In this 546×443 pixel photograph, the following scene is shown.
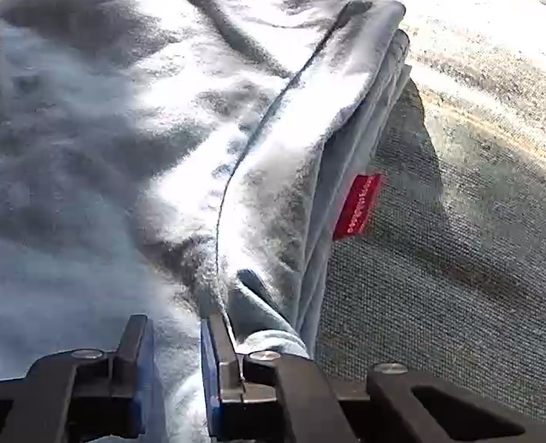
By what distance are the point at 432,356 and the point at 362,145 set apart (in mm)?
75

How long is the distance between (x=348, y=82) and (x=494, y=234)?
0.080 m

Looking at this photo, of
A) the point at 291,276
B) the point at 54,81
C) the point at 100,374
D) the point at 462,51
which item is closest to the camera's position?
the point at 100,374

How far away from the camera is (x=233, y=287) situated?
147 millimetres

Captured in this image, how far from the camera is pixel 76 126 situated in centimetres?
19.2

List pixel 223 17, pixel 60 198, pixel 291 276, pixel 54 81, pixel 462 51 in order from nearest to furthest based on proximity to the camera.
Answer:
1. pixel 291 276
2. pixel 60 198
3. pixel 54 81
4. pixel 223 17
5. pixel 462 51

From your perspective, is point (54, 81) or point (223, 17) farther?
point (223, 17)

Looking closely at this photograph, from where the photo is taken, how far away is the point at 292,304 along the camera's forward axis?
0.489 feet

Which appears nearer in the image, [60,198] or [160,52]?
[60,198]

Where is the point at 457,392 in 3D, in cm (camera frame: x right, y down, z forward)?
(3.0, 2.7, 8.6)

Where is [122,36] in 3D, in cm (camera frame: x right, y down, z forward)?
(-6.0, -7.6, 22.0)

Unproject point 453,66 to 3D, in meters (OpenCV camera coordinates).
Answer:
(0.085, -0.071, 0.249)

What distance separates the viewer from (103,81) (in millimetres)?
207

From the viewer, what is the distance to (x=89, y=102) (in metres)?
0.199

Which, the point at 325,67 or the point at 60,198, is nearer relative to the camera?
the point at 60,198

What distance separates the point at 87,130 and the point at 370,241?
0.107 meters

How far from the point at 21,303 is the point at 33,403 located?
9.3cm

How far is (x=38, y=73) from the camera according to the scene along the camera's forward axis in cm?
20.4

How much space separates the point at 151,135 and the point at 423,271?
10.7 cm

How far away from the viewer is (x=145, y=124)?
0.196 m

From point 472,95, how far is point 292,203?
0.126 metres

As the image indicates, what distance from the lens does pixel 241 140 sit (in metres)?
0.191

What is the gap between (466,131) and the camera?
0.754 feet
